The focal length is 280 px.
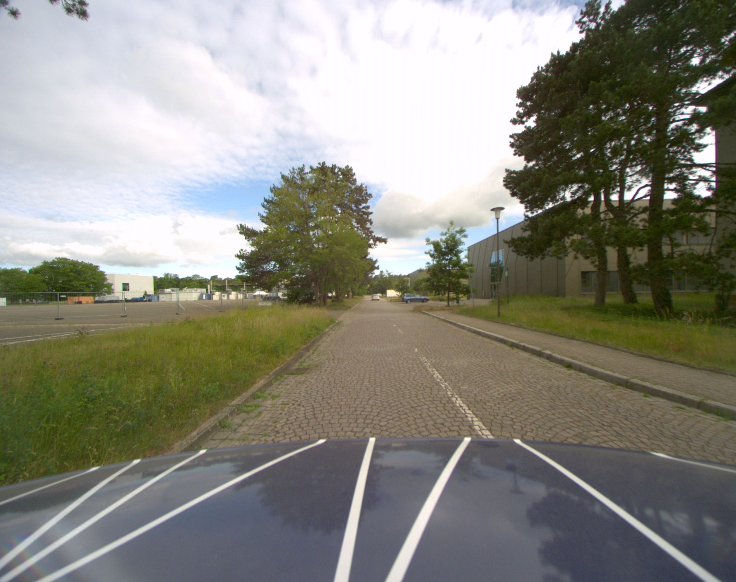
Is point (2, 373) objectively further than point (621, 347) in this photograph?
No

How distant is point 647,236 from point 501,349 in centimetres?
842

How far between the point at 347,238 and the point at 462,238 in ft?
34.2

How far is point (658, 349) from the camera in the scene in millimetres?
6357

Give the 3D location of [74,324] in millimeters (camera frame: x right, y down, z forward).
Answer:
(-18522, 2118, 18092)

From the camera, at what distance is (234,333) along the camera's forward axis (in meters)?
8.52

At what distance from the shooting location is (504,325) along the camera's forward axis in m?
12.3

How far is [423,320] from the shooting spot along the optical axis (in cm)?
1718

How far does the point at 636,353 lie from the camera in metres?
6.29

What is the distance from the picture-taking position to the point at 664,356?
236 inches

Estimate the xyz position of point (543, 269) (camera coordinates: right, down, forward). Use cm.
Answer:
(1945, -238, 3091)

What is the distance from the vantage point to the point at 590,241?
12.9 meters

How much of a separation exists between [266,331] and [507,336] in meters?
8.23

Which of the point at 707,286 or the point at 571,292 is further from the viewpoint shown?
the point at 571,292

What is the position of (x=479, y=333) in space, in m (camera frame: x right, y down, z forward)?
(4.32, 1.65, 10.79)

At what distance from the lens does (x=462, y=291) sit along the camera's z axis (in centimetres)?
2456

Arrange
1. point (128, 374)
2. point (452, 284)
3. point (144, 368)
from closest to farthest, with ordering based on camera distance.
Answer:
point (128, 374) < point (144, 368) < point (452, 284)

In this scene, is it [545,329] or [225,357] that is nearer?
[225,357]

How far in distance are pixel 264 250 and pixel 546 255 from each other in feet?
85.0

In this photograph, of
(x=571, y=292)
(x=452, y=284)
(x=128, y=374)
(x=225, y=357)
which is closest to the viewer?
(x=128, y=374)

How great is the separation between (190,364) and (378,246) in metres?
37.6

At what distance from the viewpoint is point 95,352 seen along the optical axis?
6831 mm

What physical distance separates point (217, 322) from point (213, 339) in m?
3.71
